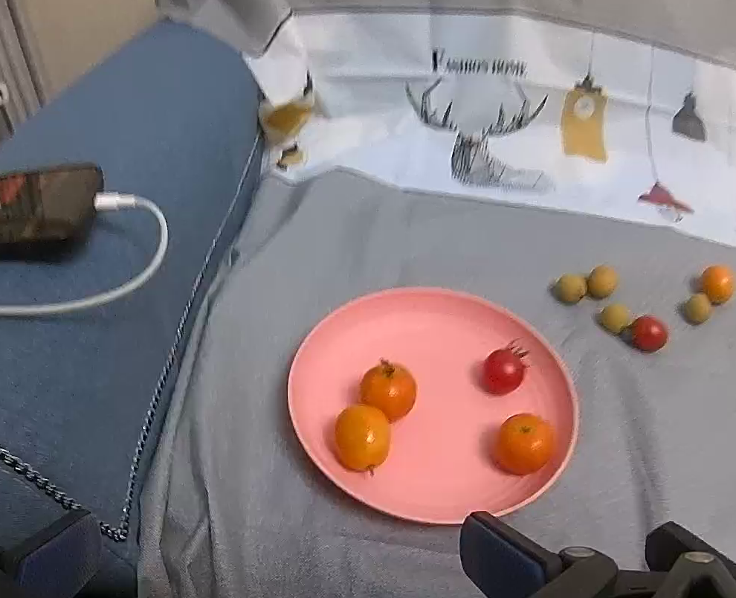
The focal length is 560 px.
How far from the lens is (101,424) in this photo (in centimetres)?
25.7

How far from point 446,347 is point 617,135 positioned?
0.459 m

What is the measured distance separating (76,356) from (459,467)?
0.240 m

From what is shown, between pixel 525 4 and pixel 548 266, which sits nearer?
pixel 548 266

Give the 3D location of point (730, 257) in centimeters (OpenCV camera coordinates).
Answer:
(42.7, -6.4, 54.7)

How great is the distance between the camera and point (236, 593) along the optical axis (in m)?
0.262

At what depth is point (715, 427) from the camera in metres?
0.373

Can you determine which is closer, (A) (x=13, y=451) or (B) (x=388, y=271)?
(A) (x=13, y=451)

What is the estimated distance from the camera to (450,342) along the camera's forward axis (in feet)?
1.383

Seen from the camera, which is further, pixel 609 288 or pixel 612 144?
pixel 612 144

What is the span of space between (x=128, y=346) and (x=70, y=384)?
56 mm

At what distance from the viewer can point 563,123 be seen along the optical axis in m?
0.676

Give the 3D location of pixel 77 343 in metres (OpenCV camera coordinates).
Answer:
(-0.145, 0.019, 0.250)

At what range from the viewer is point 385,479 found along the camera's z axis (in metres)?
0.330

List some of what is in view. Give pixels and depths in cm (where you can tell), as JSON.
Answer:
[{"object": "pink plate", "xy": [448, 324], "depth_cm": 43.2}, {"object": "patterned sheet", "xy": [560, 116], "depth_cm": 67.3}, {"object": "white charging cable", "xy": [137, 281]}, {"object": "orange", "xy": [717, 283], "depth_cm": 47.4}, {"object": "red tomato", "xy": [649, 333], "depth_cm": 42.6}]

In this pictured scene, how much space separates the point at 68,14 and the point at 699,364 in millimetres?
1071

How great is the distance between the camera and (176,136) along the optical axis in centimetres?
41.3

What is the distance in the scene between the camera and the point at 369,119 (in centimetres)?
69.2
